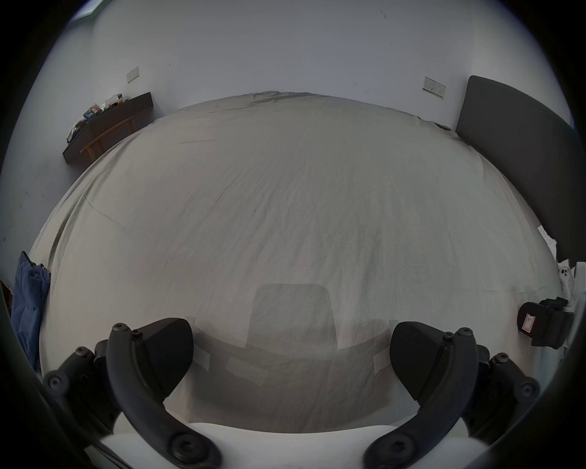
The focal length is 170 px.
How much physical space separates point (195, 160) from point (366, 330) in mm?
284

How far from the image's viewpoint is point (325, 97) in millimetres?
721

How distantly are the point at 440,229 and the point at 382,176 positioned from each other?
0.095 metres

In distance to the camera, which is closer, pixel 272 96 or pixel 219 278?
pixel 219 278

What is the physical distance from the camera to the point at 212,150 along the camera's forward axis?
235mm

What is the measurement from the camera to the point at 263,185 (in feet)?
0.557

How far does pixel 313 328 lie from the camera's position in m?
0.088

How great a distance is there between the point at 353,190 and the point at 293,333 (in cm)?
14.3

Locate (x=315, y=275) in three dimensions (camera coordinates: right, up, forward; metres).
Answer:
(0.014, -0.026, 0.109)

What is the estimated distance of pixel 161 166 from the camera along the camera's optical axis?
217 mm

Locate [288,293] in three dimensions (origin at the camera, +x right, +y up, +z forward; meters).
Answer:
(-0.003, -0.035, 0.101)

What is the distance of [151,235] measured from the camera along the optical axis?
127 mm

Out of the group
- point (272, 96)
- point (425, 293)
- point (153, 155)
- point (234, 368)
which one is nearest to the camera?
point (234, 368)

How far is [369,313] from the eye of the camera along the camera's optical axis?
0.303 feet

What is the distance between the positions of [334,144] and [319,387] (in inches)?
11.42

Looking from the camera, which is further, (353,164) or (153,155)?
(153,155)

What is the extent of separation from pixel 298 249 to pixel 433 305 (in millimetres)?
109

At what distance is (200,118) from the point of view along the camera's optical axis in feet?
1.457

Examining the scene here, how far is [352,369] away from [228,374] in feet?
0.211

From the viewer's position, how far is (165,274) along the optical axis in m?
0.104

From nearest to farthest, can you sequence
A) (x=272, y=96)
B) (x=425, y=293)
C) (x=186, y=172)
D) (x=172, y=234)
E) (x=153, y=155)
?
(x=425, y=293)
(x=172, y=234)
(x=186, y=172)
(x=153, y=155)
(x=272, y=96)

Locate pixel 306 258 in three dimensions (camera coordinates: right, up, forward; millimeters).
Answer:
(9, -16, 117)

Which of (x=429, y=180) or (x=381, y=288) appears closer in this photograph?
(x=381, y=288)
